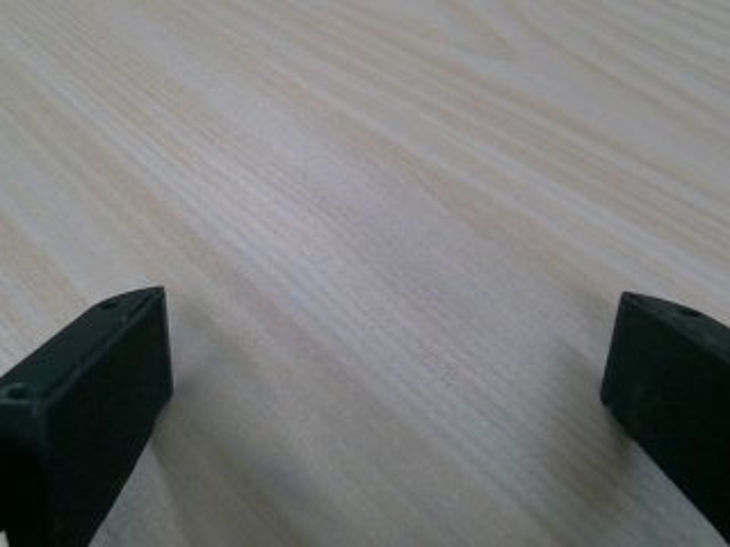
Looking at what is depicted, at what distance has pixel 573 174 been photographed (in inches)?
5.10

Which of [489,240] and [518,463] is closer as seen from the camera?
[518,463]

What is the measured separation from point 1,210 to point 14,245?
0.012 m

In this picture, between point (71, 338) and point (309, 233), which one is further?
point (309, 233)

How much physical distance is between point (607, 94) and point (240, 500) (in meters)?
0.141

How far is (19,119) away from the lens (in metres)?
0.130

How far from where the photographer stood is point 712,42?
0.513 ft

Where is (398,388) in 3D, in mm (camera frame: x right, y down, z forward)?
(7, 23, 101)

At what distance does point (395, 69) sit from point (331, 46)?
0.021 m

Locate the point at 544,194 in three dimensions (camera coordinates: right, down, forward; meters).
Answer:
(0.044, -0.020, 0.126)

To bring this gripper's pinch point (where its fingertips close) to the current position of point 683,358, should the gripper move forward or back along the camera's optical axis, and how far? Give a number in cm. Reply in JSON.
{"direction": "back", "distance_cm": 3.7}

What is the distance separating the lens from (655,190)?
12.8 cm

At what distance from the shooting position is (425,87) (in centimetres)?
14.1

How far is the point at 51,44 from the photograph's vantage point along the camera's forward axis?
0.471ft

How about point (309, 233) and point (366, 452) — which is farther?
point (309, 233)

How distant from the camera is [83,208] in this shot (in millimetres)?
117

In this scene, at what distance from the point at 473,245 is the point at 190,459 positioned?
0.077 m

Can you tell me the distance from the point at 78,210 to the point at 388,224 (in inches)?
2.99

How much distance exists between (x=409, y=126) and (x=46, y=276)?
9.7 cm

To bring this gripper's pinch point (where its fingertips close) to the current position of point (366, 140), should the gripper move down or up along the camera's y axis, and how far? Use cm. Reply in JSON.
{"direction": "up", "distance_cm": 4.4}

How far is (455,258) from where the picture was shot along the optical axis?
0.116m

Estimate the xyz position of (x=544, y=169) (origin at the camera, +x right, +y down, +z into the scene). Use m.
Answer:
(0.046, -0.027, 0.130)

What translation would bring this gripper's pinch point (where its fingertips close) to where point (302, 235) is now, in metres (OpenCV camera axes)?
(-0.017, -0.017, 0.004)

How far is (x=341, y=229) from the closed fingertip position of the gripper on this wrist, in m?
0.022

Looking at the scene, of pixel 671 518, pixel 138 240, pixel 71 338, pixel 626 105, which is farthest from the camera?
pixel 626 105

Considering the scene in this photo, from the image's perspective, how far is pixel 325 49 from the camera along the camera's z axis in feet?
0.483

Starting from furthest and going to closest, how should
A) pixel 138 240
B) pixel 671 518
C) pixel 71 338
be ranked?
pixel 138 240, pixel 671 518, pixel 71 338
